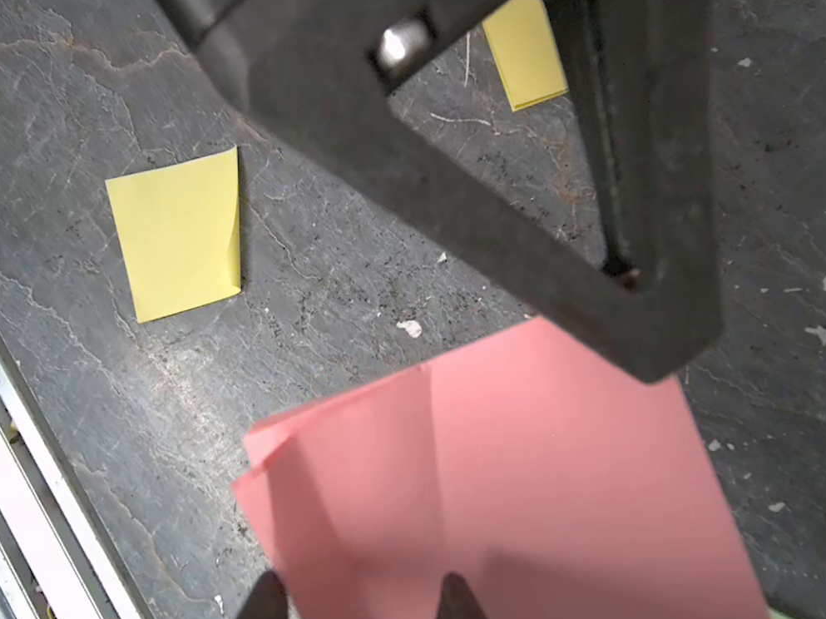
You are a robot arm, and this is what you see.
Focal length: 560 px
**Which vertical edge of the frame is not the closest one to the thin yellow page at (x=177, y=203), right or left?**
right

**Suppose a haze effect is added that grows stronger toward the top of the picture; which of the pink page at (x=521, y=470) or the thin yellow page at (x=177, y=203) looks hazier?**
the thin yellow page

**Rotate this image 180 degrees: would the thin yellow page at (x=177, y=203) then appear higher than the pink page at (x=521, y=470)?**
no

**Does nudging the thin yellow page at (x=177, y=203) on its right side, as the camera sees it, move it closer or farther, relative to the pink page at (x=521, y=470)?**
farther

